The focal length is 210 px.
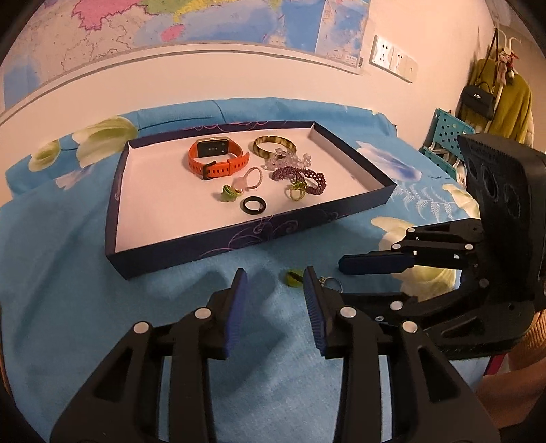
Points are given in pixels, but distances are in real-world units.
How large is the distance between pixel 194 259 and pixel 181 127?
10.07 inches

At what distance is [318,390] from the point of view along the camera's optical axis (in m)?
0.10

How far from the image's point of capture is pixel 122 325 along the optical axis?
0.10 m

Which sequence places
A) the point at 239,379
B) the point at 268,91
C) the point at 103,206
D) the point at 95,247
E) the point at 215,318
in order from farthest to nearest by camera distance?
the point at 268,91 > the point at 103,206 > the point at 95,247 > the point at 239,379 > the point at 215,318

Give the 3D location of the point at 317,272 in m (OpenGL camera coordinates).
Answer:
(0.034, -0.042, -0.163)

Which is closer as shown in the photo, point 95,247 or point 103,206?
point 95,247

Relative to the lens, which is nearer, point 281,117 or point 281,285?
point 281,285

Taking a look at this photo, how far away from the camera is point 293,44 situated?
0.30m

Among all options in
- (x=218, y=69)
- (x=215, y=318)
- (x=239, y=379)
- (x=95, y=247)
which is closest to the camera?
(x=215, y=318)

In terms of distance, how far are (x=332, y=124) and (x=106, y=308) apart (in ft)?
1.66

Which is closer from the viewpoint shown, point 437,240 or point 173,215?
point 437,240

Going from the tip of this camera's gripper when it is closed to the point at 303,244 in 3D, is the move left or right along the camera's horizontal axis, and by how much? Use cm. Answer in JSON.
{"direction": "right", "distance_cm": 2.6}

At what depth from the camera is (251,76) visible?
0.32 metres

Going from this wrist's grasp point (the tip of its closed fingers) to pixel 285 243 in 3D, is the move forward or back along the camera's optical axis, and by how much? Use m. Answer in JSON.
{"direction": "forward", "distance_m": 0.048}

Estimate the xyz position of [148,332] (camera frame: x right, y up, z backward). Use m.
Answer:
(-0.049, -0.043, -0.062)

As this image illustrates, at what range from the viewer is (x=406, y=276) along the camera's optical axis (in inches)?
6.70

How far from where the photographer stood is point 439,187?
32.4 cm

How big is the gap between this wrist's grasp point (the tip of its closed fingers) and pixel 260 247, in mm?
45

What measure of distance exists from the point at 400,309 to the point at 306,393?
0.08 metres

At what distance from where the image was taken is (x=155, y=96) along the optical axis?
26.2 centimetres

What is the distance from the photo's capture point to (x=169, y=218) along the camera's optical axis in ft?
0.57

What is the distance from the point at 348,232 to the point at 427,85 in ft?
2.68

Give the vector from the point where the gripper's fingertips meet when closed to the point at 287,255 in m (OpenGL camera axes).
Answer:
(0.011, 0.006, -0.039)

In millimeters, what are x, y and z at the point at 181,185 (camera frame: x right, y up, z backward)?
(-100, 37, -207)

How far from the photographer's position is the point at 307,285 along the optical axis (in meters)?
0.11

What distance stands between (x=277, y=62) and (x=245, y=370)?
44.8 centimetres

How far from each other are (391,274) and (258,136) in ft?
0.84
